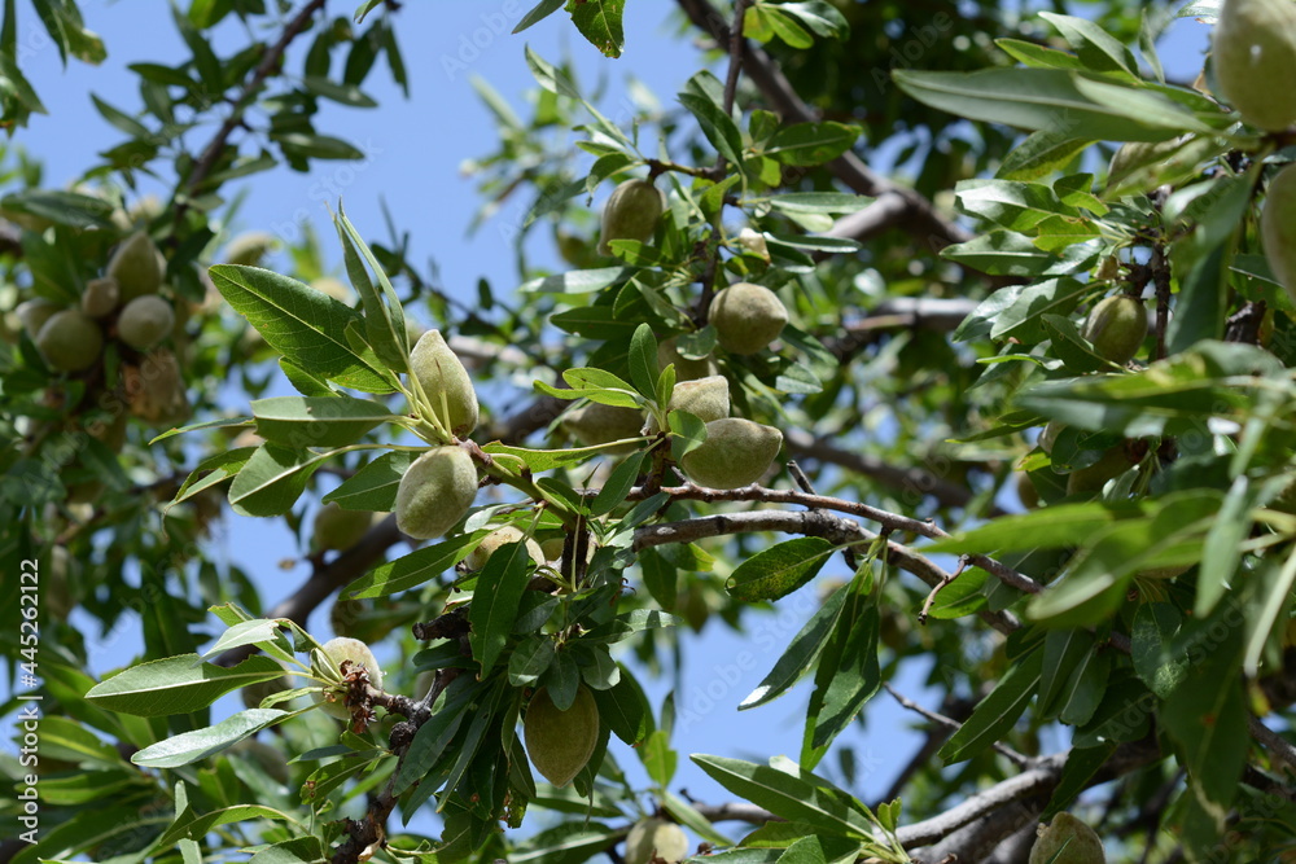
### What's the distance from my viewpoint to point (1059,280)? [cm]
It's about 60.4 cm away.

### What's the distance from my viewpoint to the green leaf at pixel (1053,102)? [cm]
It's about 43.2 cm away.

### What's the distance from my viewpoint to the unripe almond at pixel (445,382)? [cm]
It's about 52.2 cm away.

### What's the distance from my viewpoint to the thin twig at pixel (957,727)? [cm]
It's about 67.3 cm away.

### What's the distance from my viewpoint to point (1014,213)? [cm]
It's about 60.5 cm away.

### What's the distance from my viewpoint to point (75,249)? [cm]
It's about 90.0 cm away.

